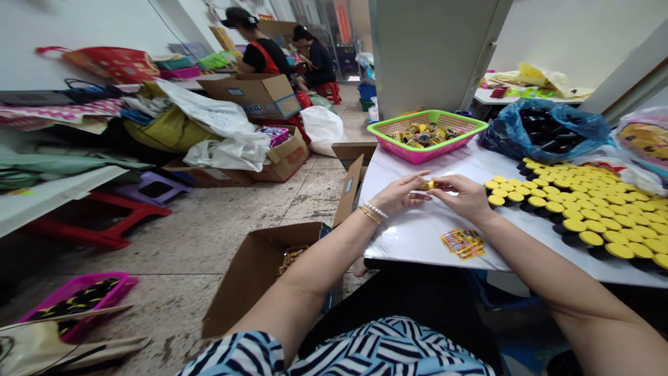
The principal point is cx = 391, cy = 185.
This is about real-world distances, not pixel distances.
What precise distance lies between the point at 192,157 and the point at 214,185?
36.7 centimetres

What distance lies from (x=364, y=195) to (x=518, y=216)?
37.1 centimetres

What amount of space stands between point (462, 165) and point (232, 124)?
157.5cm

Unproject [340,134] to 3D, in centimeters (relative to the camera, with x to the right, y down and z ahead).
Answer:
(-49.2, -66.1, 162.9)

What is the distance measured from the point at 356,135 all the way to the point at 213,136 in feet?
4.02

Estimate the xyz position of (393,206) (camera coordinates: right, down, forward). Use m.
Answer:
(0.003, 0.052, 0.335)

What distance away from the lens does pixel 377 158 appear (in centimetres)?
55.7

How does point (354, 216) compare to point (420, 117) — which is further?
point (420, 117)

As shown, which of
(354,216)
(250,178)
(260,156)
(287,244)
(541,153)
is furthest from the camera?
(250,178)

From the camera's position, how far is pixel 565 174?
43.9 cm

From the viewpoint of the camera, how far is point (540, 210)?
395mm

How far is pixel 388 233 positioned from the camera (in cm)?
35.4

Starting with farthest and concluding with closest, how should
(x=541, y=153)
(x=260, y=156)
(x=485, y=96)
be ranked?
(x=260, y=156) → (x=485, y=96) → (x=541, y=153)

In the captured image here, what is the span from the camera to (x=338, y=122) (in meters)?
1.65

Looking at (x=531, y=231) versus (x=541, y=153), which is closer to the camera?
(x=531, y=231)

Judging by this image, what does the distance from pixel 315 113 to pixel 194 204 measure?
1459 mm

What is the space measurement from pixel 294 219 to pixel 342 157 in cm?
67.0

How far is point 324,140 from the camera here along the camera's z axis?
1.54 m

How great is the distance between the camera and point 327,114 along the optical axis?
1.64 meters

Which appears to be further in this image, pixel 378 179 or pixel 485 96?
pixel 485 96

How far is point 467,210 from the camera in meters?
0.30

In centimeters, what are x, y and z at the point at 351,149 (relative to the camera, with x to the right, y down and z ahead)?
(-24.1, -29.3, 100.8)

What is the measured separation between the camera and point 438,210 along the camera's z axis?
39.4cm
